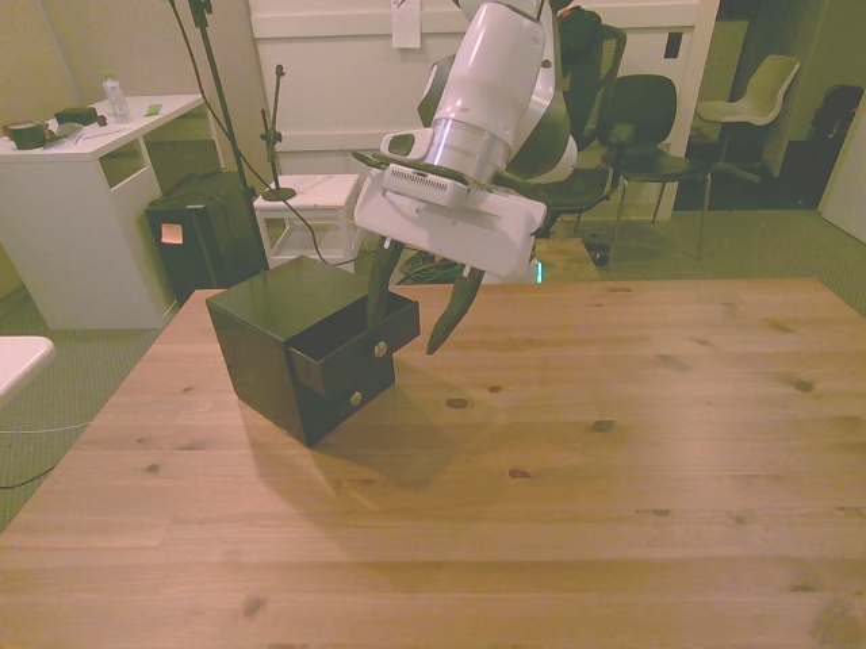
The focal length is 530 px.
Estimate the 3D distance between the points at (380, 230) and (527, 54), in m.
0.222
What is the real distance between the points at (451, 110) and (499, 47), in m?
0.070
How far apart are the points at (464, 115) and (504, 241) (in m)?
0.126
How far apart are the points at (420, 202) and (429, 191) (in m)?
0.015
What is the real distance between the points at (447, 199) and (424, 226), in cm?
3.6
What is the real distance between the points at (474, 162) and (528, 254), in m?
0.102
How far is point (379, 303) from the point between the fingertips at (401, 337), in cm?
4.7
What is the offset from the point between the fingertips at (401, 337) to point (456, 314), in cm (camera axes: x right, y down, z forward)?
5.8, -2.4, -3.5
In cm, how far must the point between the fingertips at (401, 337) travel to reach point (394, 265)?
8.0
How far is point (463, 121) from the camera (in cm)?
50.4
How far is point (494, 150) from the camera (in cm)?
51.2
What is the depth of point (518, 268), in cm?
50.4
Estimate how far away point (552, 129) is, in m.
0.600
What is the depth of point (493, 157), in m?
0.513
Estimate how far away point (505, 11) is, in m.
0.500
